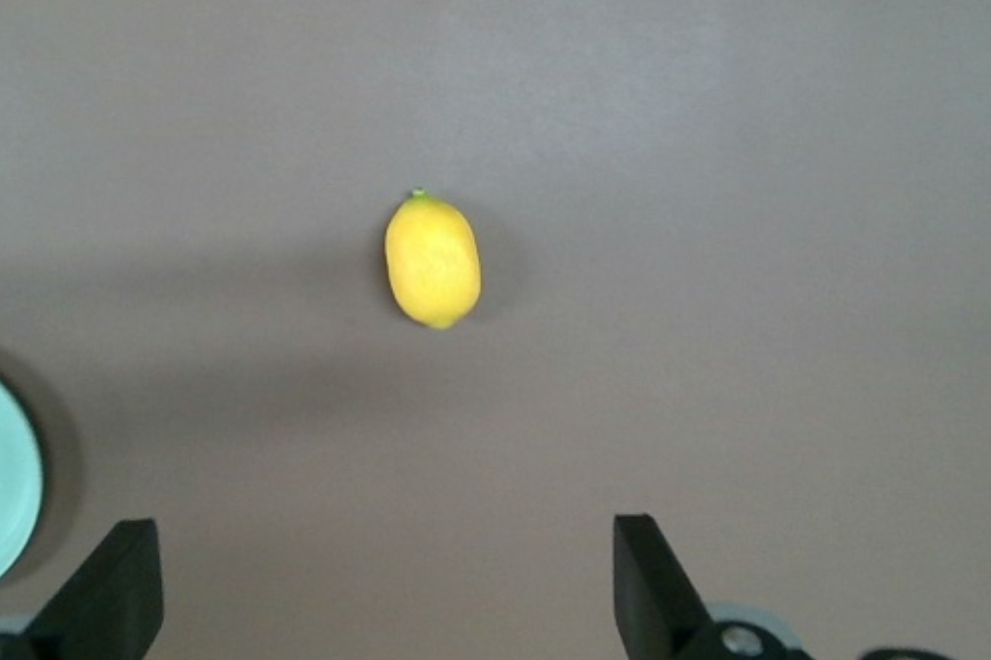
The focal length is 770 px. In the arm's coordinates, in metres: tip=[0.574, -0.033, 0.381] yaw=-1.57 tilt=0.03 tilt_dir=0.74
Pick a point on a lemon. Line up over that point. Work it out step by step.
Lemon: at (431, 254)
Where the gripper would land: (428, 291)
Error right in the image ≈ 0.002 m
Error up in the image ≈ 0.024 m
Image right, in the arm's axes = (cos(yaw), sin(yaw)) = (cos(-1.57), sin(-1.57)) = (0.001, -1.000)
Image up, in the arm's axes = (-sin(yaw), cos(yaw)) = (1.000, 0.001)
Move = error right · image right + error up · image up = 0.002 · (0.001, -1.000) + 0.024 · (1.000, 0.001) = (0.024, -0.002) m
Goal = tip + move = (0.574, -0.033) + (0.024, -0.002) = (0.598, -0.035) m
Length of the move = √(0.024² + (-0.002)²) = 0.024 m
Lined up before the move (within 0.02 m)? 0.024 ≥ 0.02, so no
